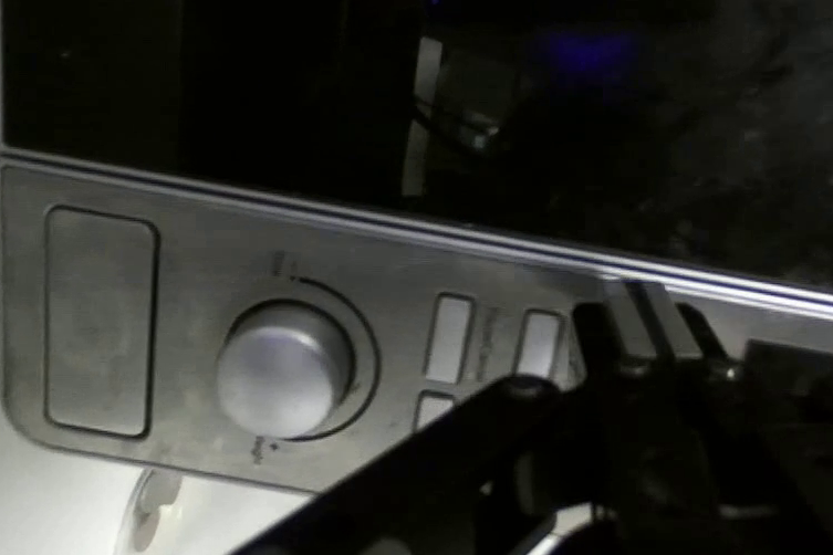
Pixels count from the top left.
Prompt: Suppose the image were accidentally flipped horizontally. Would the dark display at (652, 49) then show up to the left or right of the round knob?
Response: left

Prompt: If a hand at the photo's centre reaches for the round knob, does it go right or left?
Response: left

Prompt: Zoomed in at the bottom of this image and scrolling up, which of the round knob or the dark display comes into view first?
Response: the round knob

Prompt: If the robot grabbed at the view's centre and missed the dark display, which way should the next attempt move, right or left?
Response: right

